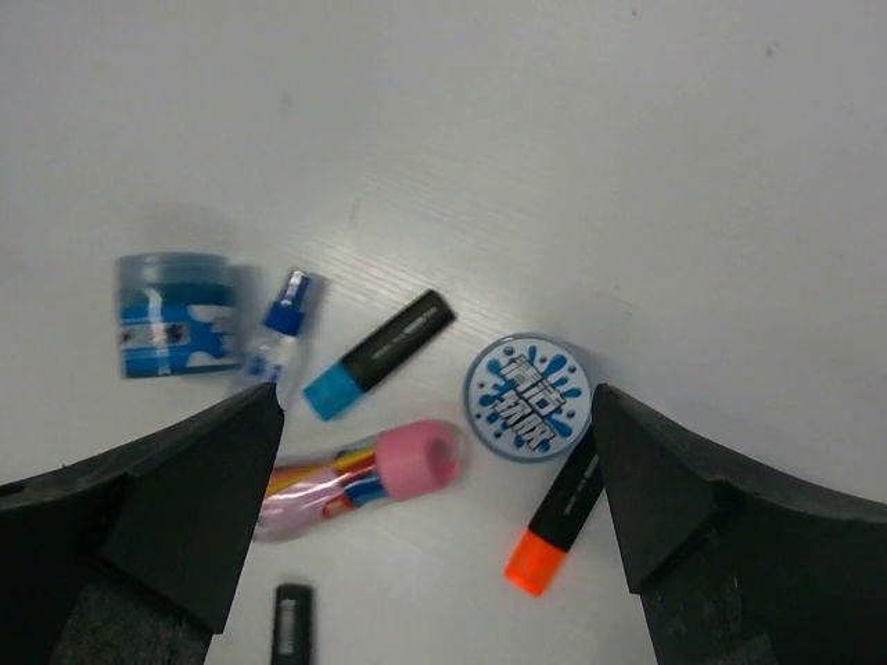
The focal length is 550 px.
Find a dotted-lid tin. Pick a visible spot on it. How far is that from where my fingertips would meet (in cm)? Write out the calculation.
Where the fingertips would meet: at (434, 398), depth ≈ 14.9 cm
Dotted-lid tin: at (528, 391), depth ≈ 26.2 cm
Ahead = object depth − fingertip depth = 26.2 − 14.9 = 11.3 cm
Right of the fingertips ≈ 4.1 cm
Down from the fingertips ≈ 1.1 cm
Distance = √(ahead² + right² + down²) = √(11.3² + 4.1² + 1.1²) = 12.1 cm
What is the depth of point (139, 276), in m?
0.30
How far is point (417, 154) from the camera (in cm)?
34.2
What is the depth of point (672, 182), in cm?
31.9
